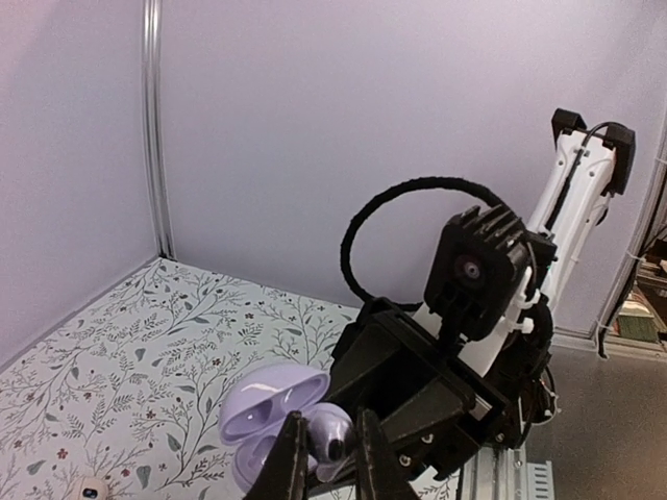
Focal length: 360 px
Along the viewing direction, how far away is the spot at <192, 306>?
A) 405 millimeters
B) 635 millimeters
B
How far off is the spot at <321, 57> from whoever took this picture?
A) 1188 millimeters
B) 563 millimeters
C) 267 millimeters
B
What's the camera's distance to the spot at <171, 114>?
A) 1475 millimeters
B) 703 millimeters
B
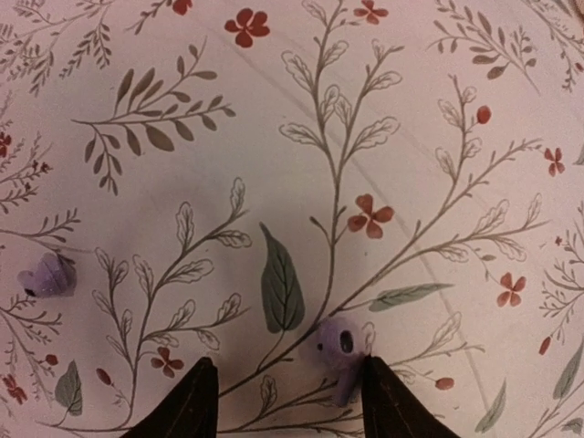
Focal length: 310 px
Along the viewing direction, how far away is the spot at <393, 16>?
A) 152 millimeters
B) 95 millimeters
B
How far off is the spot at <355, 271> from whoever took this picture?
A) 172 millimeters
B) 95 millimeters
B
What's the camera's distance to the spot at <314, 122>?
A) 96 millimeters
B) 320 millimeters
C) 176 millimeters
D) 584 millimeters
A
